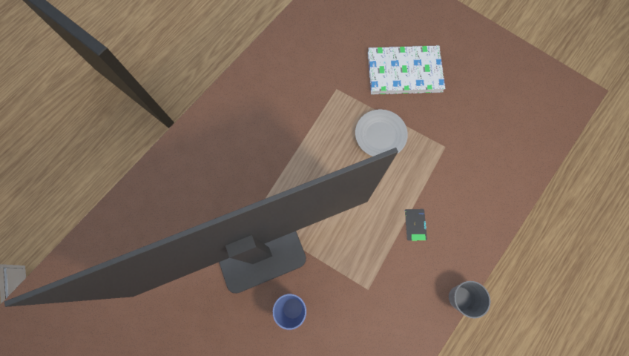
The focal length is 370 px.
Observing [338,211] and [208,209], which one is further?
[208,209]

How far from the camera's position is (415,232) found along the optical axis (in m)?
1.008

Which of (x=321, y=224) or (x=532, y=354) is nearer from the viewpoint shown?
(x=321, y=224)

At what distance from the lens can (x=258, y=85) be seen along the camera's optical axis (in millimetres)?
1135

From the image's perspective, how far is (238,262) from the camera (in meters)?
0.982

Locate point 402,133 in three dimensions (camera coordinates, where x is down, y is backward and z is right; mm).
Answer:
(-127, -1072, 253)

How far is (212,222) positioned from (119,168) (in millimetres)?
1637

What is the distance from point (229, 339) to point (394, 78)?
33.72 inches

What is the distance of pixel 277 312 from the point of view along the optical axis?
883mm

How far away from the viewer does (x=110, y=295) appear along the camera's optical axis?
751mm

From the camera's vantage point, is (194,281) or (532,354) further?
(532,354)

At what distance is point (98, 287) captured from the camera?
63.6 centimetres

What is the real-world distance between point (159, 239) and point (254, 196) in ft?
0.923

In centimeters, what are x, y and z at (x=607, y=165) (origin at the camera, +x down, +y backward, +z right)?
(-6.7, -191.6, 150.8)

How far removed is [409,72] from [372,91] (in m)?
0.127

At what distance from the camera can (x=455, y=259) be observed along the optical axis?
98.9 cm

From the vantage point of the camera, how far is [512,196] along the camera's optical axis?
3.395 ft
